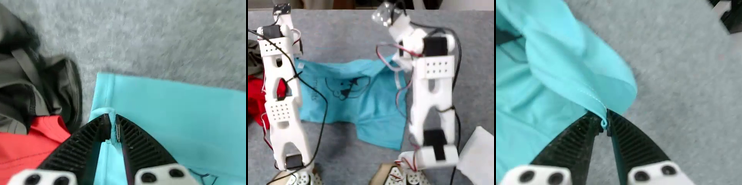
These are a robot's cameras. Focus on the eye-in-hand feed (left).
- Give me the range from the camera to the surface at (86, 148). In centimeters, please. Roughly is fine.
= 9
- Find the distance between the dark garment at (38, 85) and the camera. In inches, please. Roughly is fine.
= 7
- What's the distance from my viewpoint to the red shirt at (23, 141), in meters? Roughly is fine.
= 0.21
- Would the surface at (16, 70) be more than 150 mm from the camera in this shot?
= yes
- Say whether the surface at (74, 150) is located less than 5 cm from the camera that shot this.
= no
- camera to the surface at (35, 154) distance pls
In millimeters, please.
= 208
